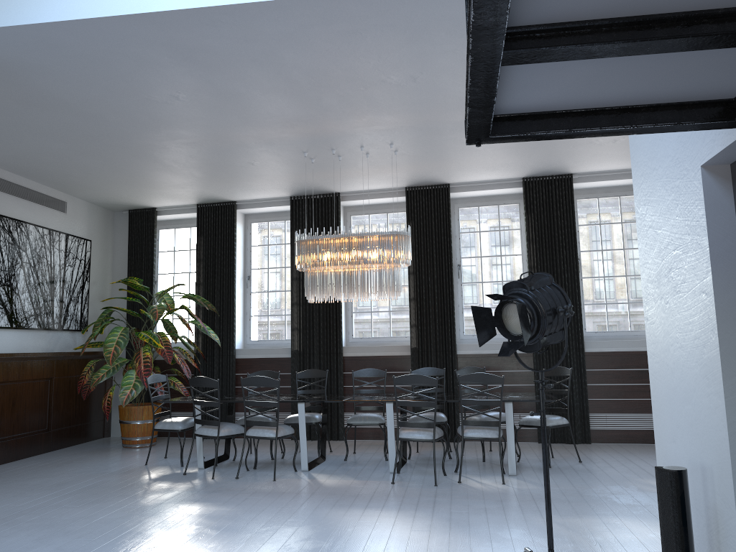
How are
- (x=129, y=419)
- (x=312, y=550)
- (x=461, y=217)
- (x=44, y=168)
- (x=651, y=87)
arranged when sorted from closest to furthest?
(x=651, y=87) < (x=312, y=550) < (x=44, y=168) < (x=129, y=419) < (x=461, y=217)

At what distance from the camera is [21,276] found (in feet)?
24.6

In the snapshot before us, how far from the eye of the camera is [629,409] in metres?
7.58

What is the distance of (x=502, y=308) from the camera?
3213 millimetres

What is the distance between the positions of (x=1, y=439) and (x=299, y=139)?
4.74 metres

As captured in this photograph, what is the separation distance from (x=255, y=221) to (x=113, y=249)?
2203 mm

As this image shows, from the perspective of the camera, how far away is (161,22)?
13.5 feet

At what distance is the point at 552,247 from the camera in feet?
26.3

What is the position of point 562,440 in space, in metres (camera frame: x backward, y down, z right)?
(-7.67, 2.29, 2.34)

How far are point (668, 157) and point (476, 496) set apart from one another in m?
3.26

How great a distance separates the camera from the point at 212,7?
156 inches

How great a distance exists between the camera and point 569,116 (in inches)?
85.6

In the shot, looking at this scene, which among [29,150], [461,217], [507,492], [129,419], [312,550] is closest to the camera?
[312,550]

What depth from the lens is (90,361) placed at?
323 inches

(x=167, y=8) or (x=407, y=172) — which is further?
(x=407, y=172)

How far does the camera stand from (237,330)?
9078 millimetres

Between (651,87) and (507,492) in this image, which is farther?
(507,492)

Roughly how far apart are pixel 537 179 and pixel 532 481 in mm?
3927

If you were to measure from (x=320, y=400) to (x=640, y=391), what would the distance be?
13.0 ft

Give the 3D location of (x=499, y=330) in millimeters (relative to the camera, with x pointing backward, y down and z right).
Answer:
(-3216, 407, 666)

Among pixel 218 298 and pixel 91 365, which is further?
pixel 218 298

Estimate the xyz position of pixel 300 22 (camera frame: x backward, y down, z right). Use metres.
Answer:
(-4.16, -1.49, -0.44)

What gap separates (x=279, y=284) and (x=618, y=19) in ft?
26.3
